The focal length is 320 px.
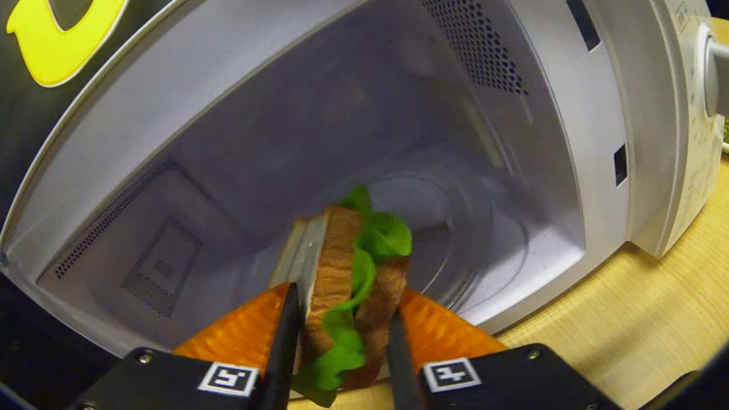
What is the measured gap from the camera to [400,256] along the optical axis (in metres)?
0.130

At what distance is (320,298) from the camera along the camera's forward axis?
4.54 inches

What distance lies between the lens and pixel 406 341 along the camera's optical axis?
97 millimetres

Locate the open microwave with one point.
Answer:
(584,90)

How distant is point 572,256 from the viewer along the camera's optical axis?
149mm

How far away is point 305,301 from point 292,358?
29 millimetres

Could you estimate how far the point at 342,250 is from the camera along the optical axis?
12.7 cm

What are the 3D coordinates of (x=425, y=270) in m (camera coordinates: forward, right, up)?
(0.206, 0.041, -0.052)

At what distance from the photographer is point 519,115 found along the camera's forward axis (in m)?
0.120

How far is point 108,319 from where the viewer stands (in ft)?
0.443

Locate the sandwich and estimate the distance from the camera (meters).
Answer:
[353,289], 0.120 meters

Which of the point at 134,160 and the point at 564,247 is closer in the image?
the point at 134,160

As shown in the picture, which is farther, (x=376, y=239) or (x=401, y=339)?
(x=376, y=239)

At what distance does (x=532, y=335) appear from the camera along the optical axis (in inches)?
6.58

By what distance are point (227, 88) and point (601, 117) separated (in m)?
0.132

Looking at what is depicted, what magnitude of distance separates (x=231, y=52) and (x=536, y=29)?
0.296 feet

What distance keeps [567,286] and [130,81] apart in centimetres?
23.5

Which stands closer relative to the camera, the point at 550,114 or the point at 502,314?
the point at 550,114

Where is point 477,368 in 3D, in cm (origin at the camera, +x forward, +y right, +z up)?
(7.0, 3.1, -5.1)
